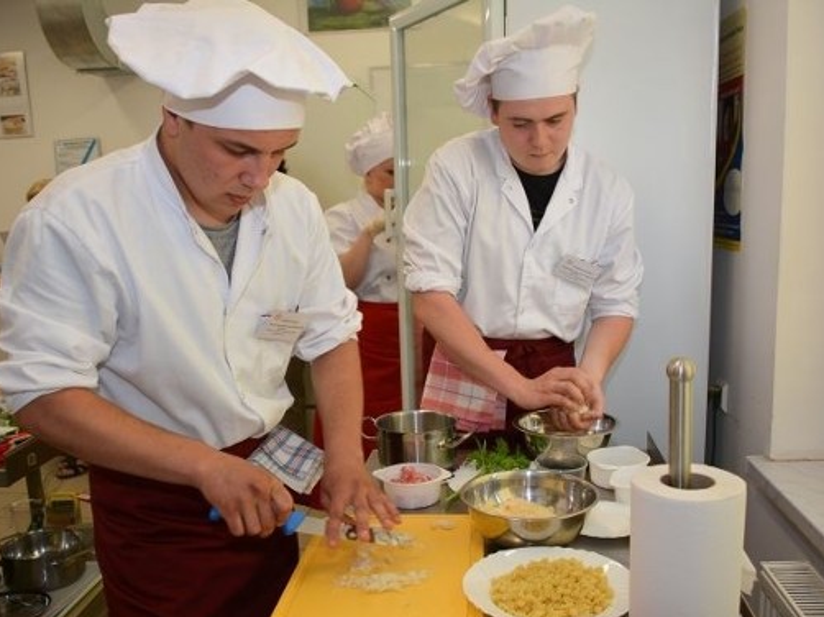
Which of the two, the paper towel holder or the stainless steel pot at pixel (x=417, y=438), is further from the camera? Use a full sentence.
Between the paper towel holder and the stainless steel pot at pixel (x=417, y=438), the object deeper in the scene is the stainless steel pot.
